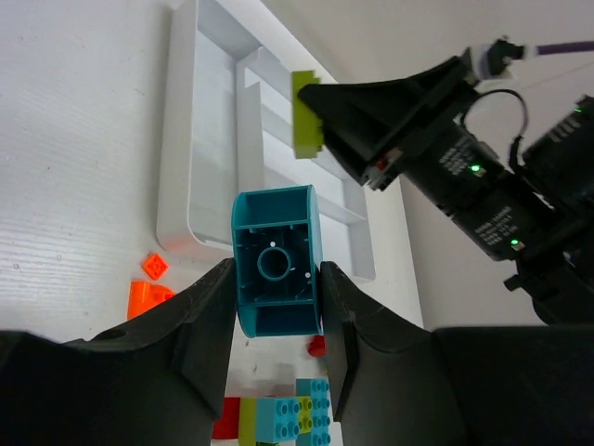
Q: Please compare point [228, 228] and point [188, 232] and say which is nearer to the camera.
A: point [188, 232]
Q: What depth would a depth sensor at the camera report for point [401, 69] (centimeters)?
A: 74.3
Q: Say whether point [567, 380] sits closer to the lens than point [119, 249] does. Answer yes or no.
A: yes
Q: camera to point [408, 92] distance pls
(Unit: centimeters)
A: 27.0
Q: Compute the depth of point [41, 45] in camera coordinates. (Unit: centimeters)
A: 25.8
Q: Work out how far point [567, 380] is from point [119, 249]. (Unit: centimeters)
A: 28.7
